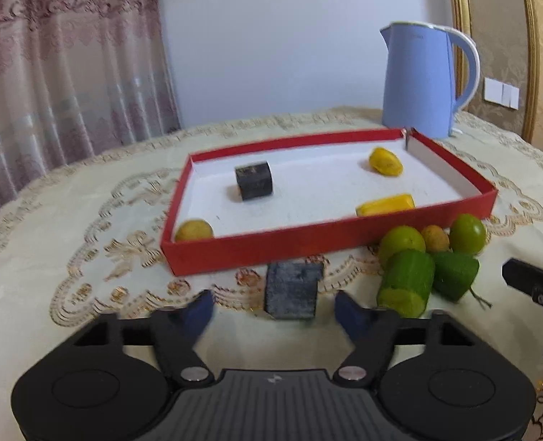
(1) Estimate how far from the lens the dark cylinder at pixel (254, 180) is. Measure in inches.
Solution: It's about 10.3 in away.
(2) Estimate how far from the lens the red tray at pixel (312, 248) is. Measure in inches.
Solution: It's about 7.8 in away.
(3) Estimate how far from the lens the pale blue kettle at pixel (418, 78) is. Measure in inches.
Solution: It's about 15.5 in away.
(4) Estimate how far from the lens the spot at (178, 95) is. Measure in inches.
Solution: It's about 46.9 in away.
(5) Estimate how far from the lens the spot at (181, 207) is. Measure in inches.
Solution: It's about 10.0 in away.
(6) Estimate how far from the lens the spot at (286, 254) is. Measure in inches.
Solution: It's about 7.8 in away.
